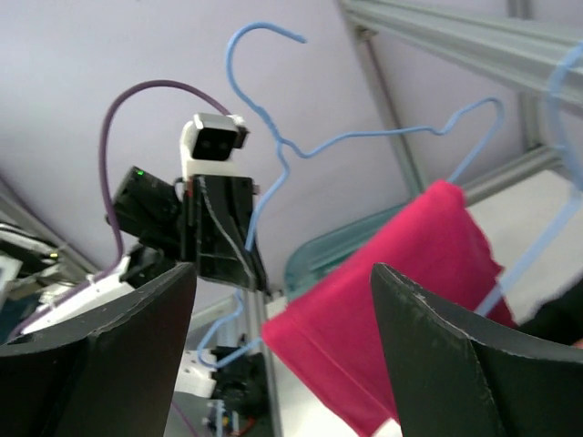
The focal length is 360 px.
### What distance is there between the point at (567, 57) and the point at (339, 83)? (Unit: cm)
50.2 cm

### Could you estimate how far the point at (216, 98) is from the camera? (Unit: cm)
65.1 cm

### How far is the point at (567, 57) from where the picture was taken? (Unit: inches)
7.5 in

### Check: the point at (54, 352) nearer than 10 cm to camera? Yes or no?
yes

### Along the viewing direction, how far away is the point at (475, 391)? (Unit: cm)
6.7 cm

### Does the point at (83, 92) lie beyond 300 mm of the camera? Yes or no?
yes

